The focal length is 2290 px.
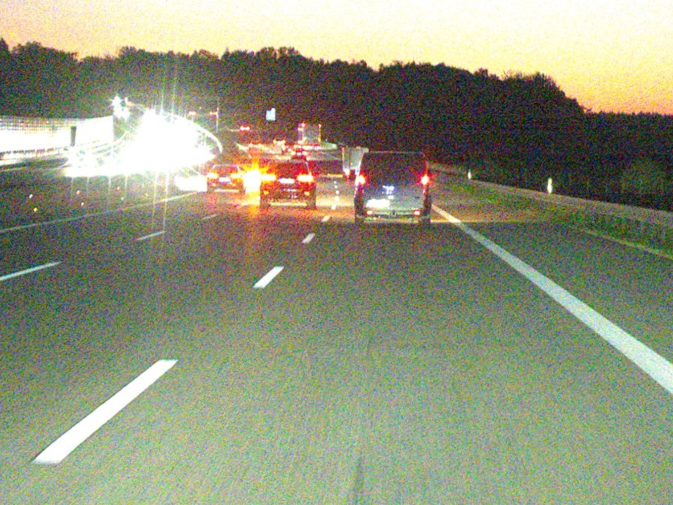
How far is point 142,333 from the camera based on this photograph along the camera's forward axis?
21.3 metres

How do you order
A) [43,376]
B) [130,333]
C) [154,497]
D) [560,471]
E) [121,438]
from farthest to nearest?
[130,333] → [43,376] → [121,438] → [560,471] → [154,497]

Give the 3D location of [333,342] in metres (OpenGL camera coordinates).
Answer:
(-0.03, -0.80, -20.59)

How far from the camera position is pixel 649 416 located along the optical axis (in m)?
14.6

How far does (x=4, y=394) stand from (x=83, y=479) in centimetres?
422

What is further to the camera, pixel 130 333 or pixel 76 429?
pixel 130 333

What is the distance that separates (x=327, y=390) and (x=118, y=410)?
1.96 metres

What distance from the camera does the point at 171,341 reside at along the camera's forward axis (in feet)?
67.0

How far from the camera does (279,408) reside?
14.8 metres

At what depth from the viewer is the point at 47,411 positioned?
14.4 metres

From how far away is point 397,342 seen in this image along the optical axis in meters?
20.5

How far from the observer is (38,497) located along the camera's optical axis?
1077 centimetres

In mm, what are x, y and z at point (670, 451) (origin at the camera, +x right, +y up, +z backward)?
(1872, -1109, -12791)

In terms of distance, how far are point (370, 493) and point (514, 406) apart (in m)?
4.12

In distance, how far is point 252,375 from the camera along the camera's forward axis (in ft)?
56.2

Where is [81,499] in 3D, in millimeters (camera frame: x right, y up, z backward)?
(-1179, -1134, -10676)

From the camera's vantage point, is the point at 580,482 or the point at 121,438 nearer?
the point at 580,482

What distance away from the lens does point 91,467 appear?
38.9 ft

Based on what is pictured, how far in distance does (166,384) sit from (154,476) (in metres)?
4.91

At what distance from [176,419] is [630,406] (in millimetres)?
3113

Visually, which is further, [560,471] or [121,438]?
[121,438]

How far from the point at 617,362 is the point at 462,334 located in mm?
3216

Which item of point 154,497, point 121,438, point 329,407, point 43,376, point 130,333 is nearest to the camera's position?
point 154,497
